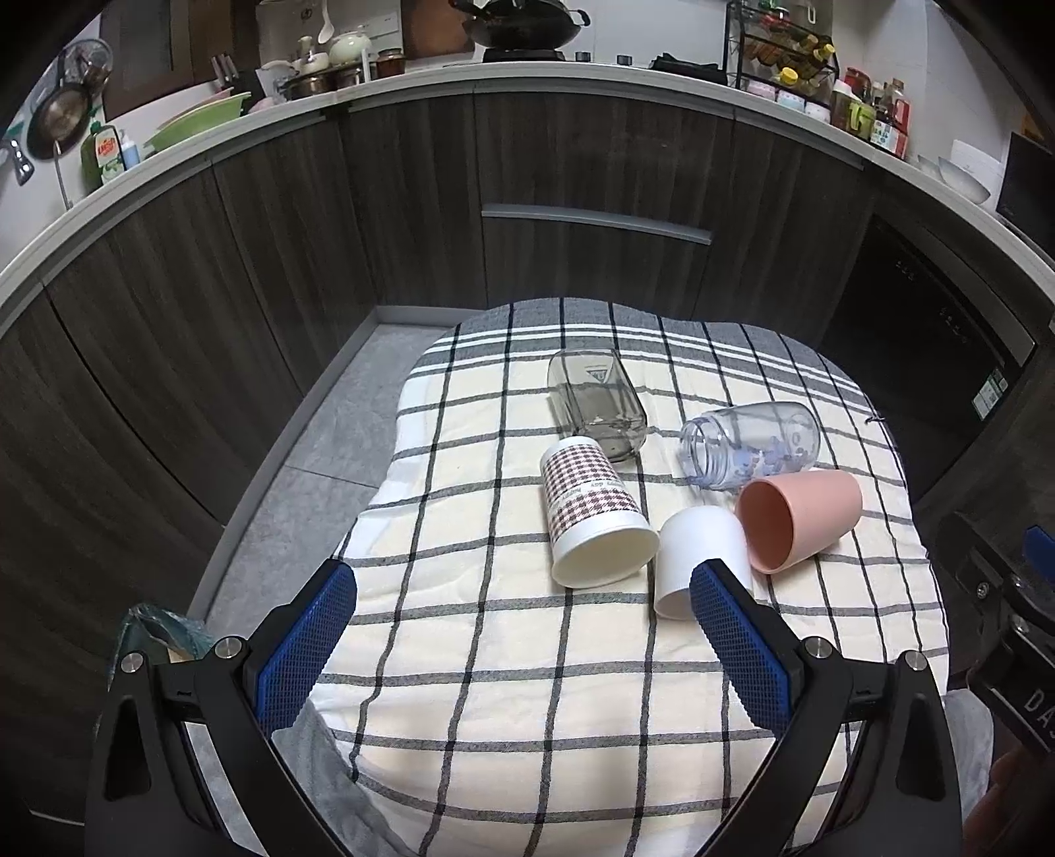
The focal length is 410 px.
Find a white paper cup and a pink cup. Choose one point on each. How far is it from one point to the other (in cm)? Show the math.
White paper cup: pixel (602, 540), depth ≈ 23.0 cm
Pink cup: pixel (792, 516), depth ≈ 22.8 cm
Difference in the image plane ≈ 13.6 cm
Depth difference = 23.0 - 22.8 = 0.2 cm
Straight-line distance = √(difference in the image plane² + depth difference²) = √(13.6² + 0.2²) = 13.6 cm
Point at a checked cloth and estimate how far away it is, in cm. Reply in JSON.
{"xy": [500, 709], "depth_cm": 22.0}
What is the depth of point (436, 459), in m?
0.345
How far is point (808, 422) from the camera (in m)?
0.284
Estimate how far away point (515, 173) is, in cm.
81.0
